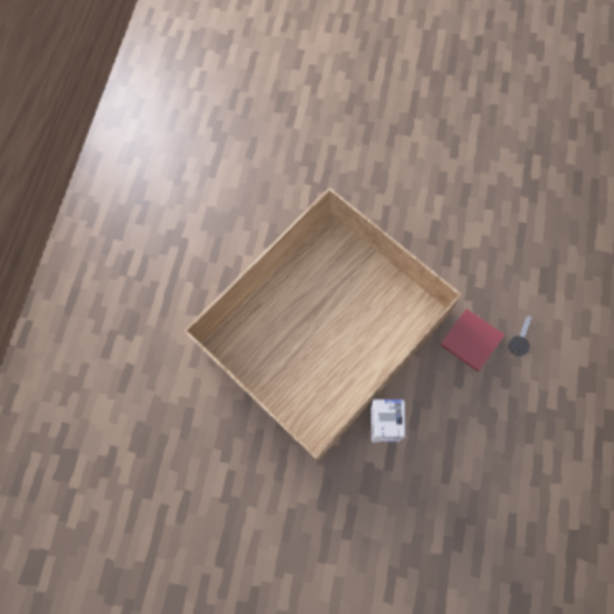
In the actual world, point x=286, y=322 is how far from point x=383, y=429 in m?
0.183 m
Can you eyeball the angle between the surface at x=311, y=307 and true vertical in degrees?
90°
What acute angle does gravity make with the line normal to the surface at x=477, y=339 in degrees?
0°
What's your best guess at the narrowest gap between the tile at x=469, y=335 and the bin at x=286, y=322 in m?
0.012 m
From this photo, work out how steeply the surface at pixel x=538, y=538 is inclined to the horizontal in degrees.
0°
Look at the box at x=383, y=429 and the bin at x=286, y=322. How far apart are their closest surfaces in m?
0.006 m
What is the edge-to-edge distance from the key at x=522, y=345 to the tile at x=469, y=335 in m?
0.009 m
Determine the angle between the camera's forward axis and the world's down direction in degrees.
17°
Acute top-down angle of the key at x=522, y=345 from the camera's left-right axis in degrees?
74°
